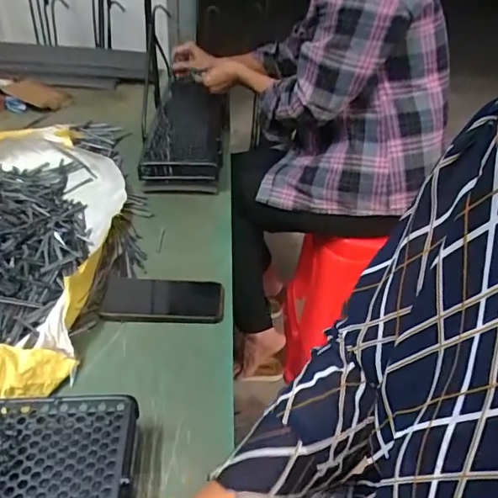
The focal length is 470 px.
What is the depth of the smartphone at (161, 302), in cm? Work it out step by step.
Edges: (102, 298), (223, 305)
Real size across the view: about 16.6 cm
Size in the image = sqrt((223 - 102)^2 + (305 - 298)^2) = 121 px
Distance from the camera = focal length * real size / size in the image = 470 * 16.6 / 121 = 64.5 cm
